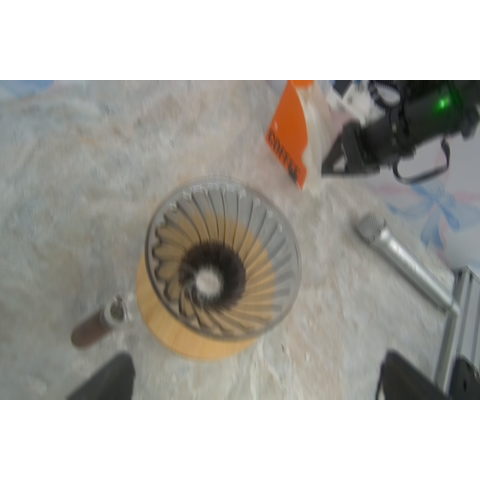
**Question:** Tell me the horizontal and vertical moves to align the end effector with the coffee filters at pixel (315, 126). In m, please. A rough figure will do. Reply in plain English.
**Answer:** Jog 0.10 m to the right and 0.02 m up.

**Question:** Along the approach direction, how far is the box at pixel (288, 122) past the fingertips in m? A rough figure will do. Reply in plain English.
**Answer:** Close to 0.41 m.

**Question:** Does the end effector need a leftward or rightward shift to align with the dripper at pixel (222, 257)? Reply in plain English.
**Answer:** Left, judging by the image.

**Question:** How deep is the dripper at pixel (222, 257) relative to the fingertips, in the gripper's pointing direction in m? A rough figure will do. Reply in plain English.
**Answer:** About 0.14 m, forward only.

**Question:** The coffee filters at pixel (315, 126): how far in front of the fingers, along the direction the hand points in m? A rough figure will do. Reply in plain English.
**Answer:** Approx. 0.38 m.

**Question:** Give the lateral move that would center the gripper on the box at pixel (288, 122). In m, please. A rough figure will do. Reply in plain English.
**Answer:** About 0.06 m to the right, I think.

